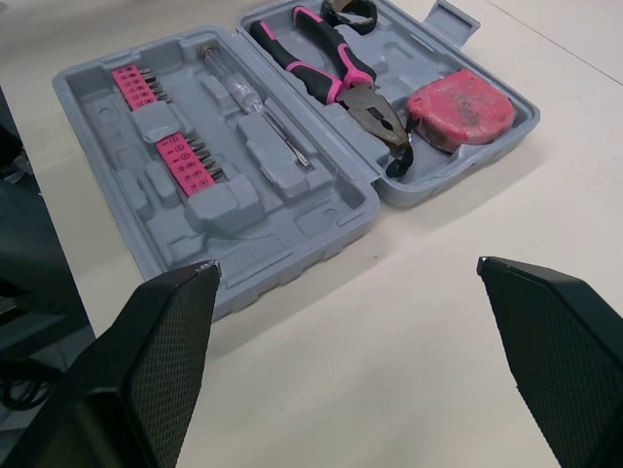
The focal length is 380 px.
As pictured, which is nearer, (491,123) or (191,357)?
(191,357)

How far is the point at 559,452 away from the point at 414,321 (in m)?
0.112

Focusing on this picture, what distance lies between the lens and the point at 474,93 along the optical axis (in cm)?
24.6

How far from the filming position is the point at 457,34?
0.279 m

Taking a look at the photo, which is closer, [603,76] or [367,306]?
[367,306]

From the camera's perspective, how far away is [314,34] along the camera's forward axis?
0.291 m

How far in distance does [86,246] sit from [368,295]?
150mm

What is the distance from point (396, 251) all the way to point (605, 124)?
0.189 m

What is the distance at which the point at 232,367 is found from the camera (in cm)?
16.8

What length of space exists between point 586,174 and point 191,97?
0.258 meters

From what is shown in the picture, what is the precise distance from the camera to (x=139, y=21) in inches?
12.47

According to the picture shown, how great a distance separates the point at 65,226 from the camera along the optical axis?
20.8 cm

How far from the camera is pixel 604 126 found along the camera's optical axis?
261 mm

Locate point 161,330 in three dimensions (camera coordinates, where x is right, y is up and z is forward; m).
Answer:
(-0.026, -0.017, 0.065)

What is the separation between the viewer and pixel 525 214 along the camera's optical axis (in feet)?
0.714

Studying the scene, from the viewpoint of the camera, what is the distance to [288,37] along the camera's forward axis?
0.969ft

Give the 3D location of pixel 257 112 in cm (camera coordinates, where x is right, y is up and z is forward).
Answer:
(-3.5, 7.4, 24.1)

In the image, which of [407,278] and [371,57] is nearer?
[407,278]

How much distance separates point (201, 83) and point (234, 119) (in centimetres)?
4.5

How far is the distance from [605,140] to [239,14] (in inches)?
11.69

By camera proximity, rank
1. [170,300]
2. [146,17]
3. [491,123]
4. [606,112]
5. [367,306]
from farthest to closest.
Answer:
1. [146,17]
2. [606,112]
3. [491,123]
4. [367,306]
5. [170,300]

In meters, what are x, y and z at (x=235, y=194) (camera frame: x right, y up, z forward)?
(-0.041, 0.019, 0.204)

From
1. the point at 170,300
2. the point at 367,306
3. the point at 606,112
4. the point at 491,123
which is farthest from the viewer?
the point at 606,112
